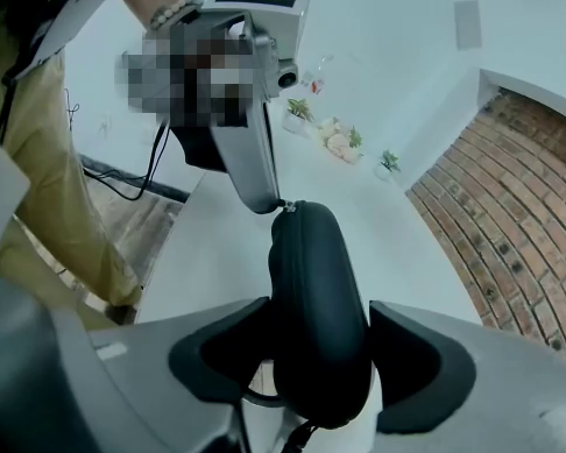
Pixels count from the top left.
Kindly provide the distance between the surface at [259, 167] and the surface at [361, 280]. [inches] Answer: 7.1 inches.
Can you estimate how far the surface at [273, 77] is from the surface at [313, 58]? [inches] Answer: 25.0 inches.
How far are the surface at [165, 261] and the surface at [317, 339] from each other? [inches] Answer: 4.7 inches.
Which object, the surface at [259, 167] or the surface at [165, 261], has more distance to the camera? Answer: The surface at [165, 261].
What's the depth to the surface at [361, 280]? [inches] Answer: 7.8 inches.
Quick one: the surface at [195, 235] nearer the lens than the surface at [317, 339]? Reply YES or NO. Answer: NO.
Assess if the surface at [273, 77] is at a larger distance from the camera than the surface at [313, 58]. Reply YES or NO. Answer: NO.
